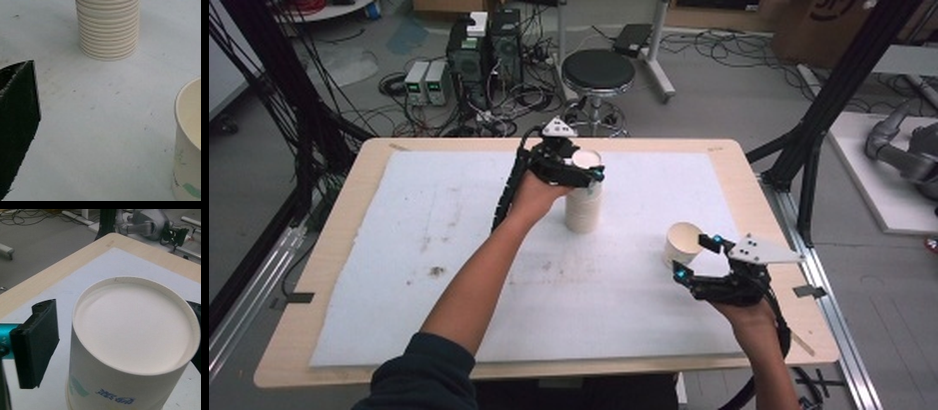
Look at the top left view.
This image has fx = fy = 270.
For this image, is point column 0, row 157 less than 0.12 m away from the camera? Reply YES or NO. YES
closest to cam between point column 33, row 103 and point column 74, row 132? point column 33, row 103
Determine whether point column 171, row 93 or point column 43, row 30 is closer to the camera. point column 171, row 93
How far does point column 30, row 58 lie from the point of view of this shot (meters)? 0.327 m
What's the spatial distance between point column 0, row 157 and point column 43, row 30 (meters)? 0.317 m
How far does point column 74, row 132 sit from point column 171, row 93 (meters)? 0.105 m
